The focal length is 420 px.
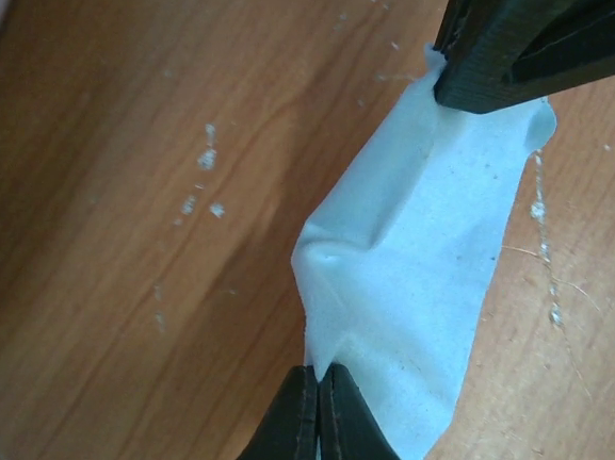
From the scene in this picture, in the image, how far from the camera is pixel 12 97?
5.30 inches

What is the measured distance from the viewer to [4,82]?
0.14 metres

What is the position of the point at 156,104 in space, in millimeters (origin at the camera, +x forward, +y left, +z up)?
(136, 49, 41)

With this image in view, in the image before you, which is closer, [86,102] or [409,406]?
[409,406]

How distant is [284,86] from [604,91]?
0.361ft

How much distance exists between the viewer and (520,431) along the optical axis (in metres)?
0.13

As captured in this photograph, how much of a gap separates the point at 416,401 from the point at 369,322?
29mm

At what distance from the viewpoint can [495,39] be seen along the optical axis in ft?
0.24

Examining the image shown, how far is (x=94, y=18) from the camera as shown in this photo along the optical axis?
0.14 meters

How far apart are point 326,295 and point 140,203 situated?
6.8 centimetres

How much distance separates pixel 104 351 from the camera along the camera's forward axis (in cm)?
12.5

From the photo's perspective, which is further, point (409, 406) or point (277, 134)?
point (277, 134)

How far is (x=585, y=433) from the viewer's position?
0.414 feet

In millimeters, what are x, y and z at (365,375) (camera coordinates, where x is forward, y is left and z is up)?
(106, -15, -37)

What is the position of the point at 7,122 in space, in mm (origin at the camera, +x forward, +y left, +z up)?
(133, 96, 34)

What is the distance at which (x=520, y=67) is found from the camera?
0.09m

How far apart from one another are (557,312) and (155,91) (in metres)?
0.15

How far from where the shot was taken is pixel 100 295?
0.417 feet

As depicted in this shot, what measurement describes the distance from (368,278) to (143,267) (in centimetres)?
6.9
